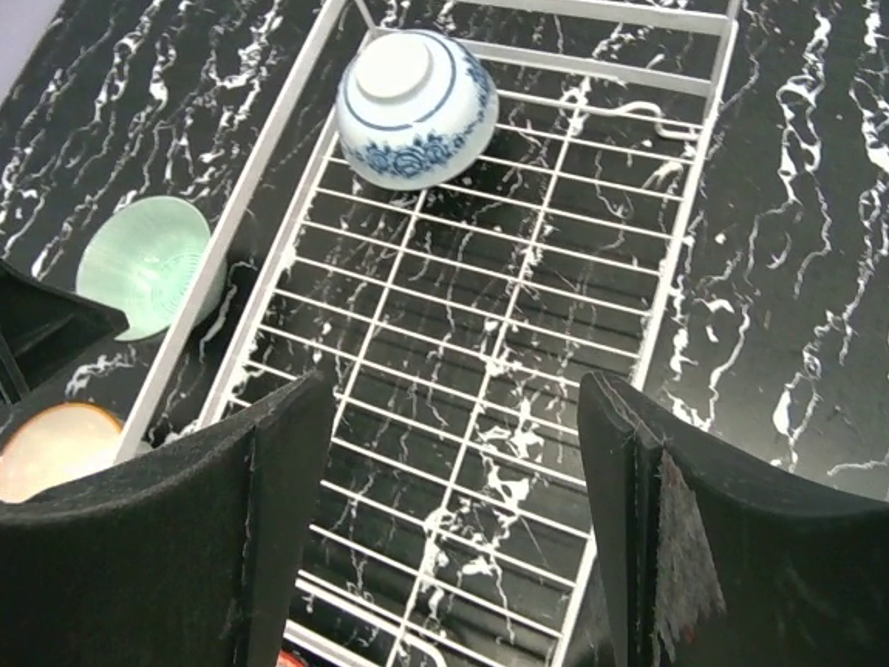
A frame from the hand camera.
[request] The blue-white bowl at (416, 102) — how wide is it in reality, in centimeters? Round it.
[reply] about 11 centimeters
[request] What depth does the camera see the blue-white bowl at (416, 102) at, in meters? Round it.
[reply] about 0.38 meters
